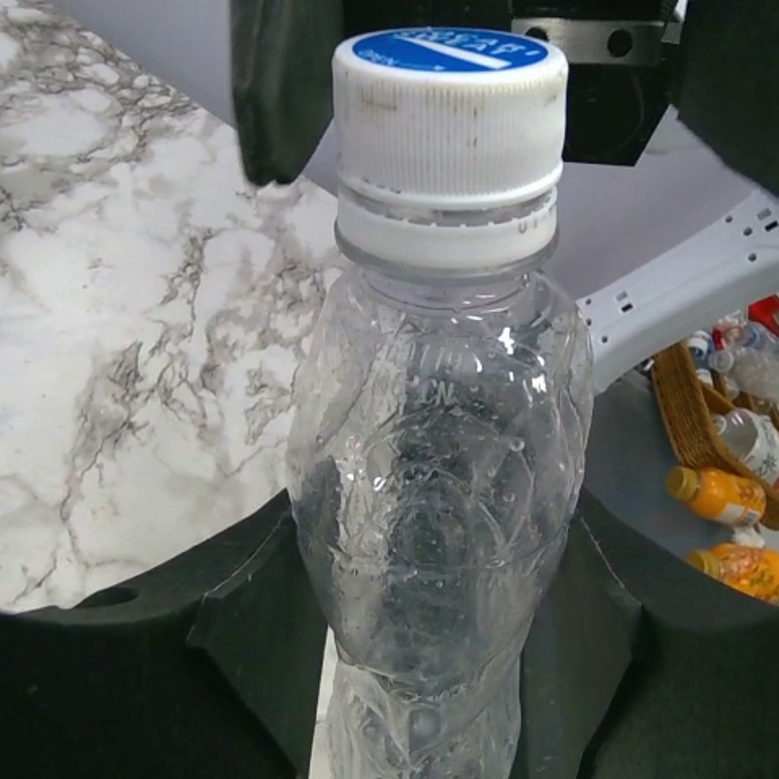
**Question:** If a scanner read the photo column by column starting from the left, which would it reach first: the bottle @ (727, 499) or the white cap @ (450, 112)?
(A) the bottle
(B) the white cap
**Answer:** (B) the white cap

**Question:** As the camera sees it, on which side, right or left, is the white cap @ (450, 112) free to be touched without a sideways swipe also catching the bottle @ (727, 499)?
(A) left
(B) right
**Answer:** (A) left

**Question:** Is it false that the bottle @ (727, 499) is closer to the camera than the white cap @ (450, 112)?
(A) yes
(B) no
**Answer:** (A) yes

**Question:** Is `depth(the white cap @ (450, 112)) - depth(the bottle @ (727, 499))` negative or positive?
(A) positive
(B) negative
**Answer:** (B) negative

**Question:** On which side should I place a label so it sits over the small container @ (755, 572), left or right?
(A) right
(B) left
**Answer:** (A) right

